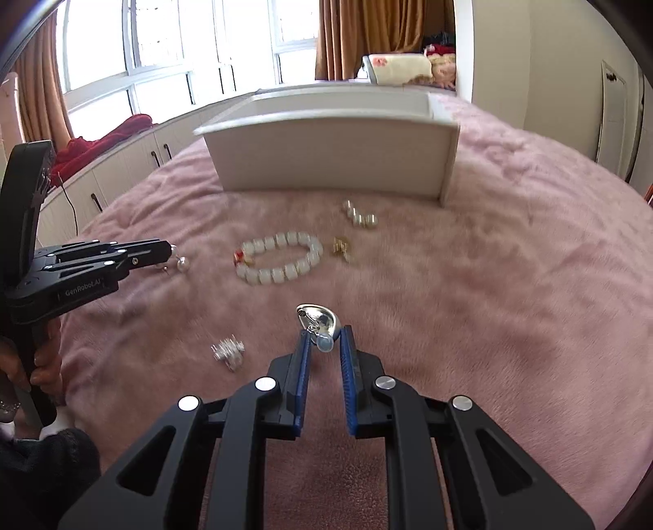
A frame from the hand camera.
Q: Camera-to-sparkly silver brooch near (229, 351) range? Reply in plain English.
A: The range from the camera to the sparkly silver brooch near (229, 351) is 14.3 cm.
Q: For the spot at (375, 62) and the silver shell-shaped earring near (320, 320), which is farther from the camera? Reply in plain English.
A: Seen from the camera, of the spot at (375, 62) and the silver shell-shaped earring near (320, 320) the further one is the spot at (375, 62).
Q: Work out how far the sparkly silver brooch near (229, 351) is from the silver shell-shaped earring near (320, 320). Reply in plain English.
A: Going straight from the sparkly silver brooch near (229, 351) to the silver shell-shaped earring near (320, 320) covers 6.5 cm.
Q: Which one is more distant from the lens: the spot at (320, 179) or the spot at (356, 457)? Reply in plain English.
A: Comparing how far the spot at (320, 179) and the spot at (356, 457) are from the camera, the farther is the spot at (320, 179).
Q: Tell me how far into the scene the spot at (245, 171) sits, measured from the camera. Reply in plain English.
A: The distance between the camera and the spot at (245, 171) comes out to 28.2 cm.
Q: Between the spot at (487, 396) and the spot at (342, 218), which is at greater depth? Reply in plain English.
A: In this photo, of the spot at (487, 396) and the spot at (342, 218), the more distant one is the spot at (342, 218).
